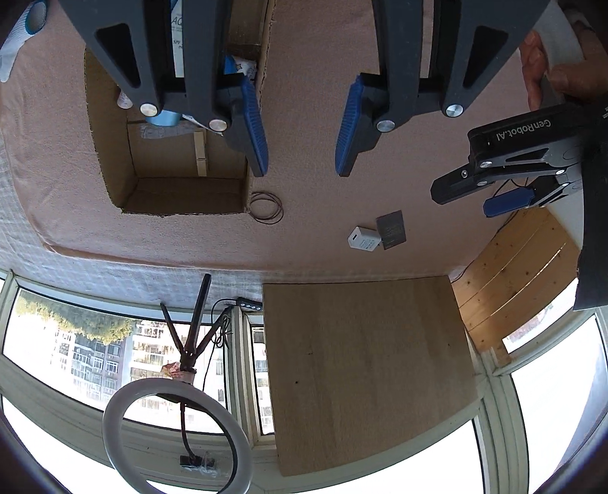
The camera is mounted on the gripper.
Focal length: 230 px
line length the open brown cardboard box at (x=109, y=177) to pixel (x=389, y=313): 0.580 m
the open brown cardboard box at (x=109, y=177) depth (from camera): 0.190 m
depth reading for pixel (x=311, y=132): 0.265 m
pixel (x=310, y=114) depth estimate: 0.247 m
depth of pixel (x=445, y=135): 0.285 m
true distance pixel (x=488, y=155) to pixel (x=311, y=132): 0.214 m
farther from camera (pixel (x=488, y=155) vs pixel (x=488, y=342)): pixel (x=488, y=342)
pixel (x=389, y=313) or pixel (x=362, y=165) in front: pixel (x=362, y=165)
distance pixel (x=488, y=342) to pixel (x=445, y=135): 0.649 m
